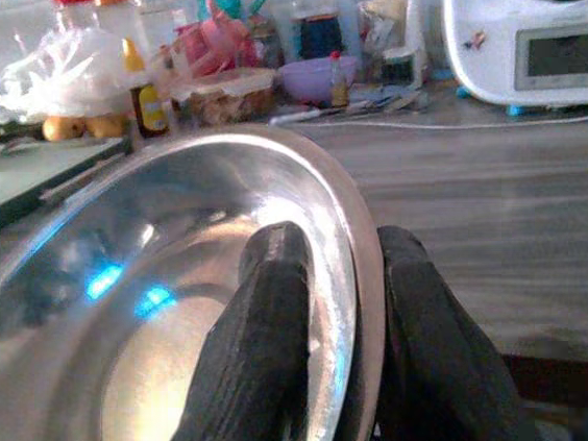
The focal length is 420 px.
Relative to the camera, point column 258, row 173 sits at a depth of 140 millimetres.
From where the picture was taken, point column 177, row 323 is about 154 millimetres away.
Looking through the camera, point column 545, row 157 is about 396 millimetres away.
Point column 8, row 284 is at a depth of 161 millimetres.
As the crow flies, point column 8, row 284 to point column 258, row 173 is 107 millimetres.
For point column 564, row 247 versus point column 361, row 0, closer to the camera is point column 564, row 247.
